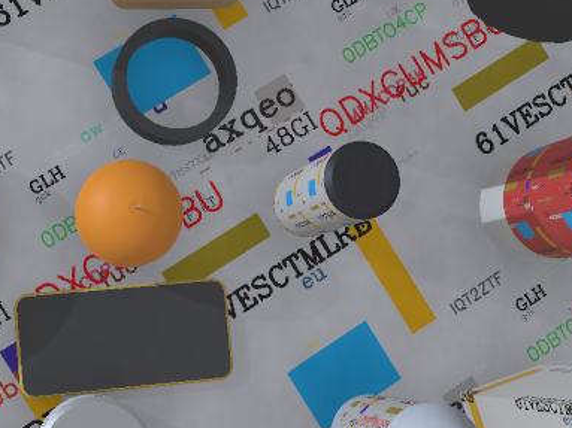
Distance of the spot at (339,188) from the lens in cm? Number only. Answer: 72.4
Distance of the phone at (123,337) relative to the spot at (163,29) in cm? Number only. Answer: 23.4
Give me the range from the camera to the phone at (123,337). [cm] Number only. Answer: 79.8
The spot at (85,331) — depth in cm? Number only. Answer: 79.1
Can you tell me whether the can at (338,190) or the spot at (484,422) is closer to the camera? Answer: can at (338,190)
How far away from the viewer does the spot at (502,178) sit in cm? Number only. Answer: 87.1
From this vantage point, how far off is the spot at (97,81) in cm? Number only. Answer: 82.3
Depth estimate for the spot at (67,386), please. [cm] Number only. Answer: 78.3
